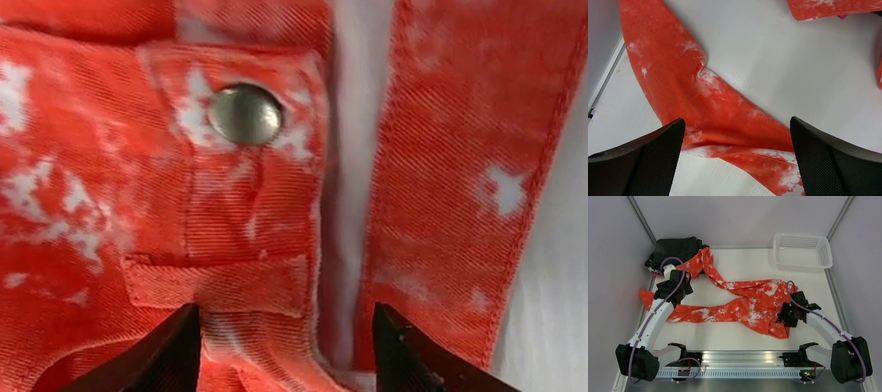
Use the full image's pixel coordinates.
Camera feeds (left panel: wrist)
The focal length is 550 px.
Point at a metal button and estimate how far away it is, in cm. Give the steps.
Position in the image: (245, 113)
Endpoints: (221, 90), (271, 140)
Apparent span = √((271 - 221)² + (140 - 90)²) = 71 px
True span ≈ 1.6 cm
Depth = focal length × true span / apparent span = 550 × 1.6 / 71 = 12.4 cm
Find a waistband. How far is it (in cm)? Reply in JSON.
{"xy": [266, 364], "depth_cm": 14.8}
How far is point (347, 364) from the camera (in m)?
0.159
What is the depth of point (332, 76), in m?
0.124
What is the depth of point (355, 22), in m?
0.118
